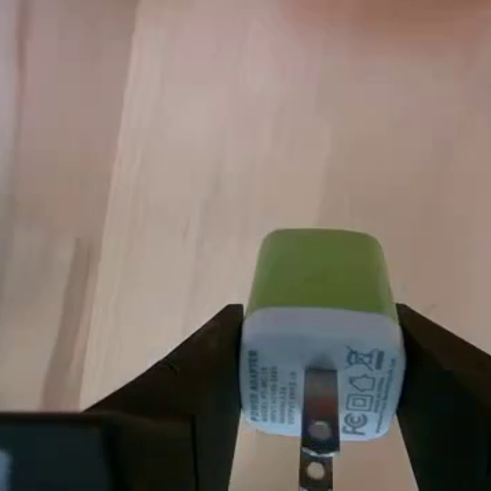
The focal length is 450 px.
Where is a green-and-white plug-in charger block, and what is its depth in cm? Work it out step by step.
Location: (321, 323)
Opposite edges: (244, 327), (400, 339)
Span in pixels = √((400 − 244)² + (339 − 327)²) = 156 px
Actual span ≈ 2.9 cm
Depth = focal length × actual span / span in pixels = 450 × 2.9 / 156 = 8.4 cm
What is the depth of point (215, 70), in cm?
18.7
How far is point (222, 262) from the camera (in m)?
0.203
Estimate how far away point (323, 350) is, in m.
0.082
